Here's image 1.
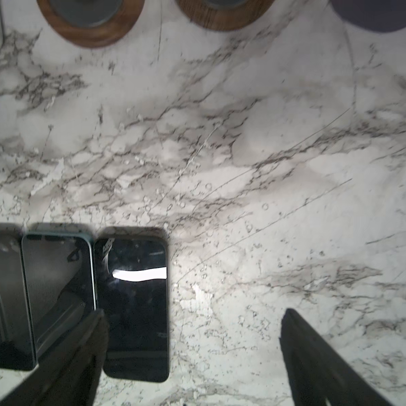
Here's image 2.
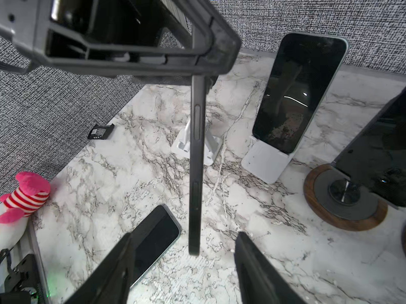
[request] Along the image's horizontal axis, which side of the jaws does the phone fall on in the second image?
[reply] Right.
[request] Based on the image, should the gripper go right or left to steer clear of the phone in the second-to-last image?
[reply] Right.
